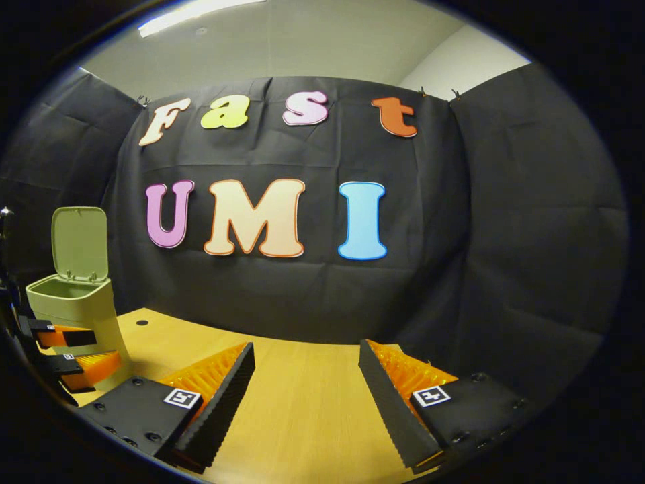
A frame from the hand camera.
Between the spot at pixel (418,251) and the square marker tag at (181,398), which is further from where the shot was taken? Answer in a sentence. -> It would be the spot at pixel (418,251).
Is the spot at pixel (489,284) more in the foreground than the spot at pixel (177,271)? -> Yep.
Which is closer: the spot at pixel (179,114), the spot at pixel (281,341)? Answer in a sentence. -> The spot at pixel (281,341) is closer to the camera.
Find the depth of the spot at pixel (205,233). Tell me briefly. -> Close to 72.2 centimeters.
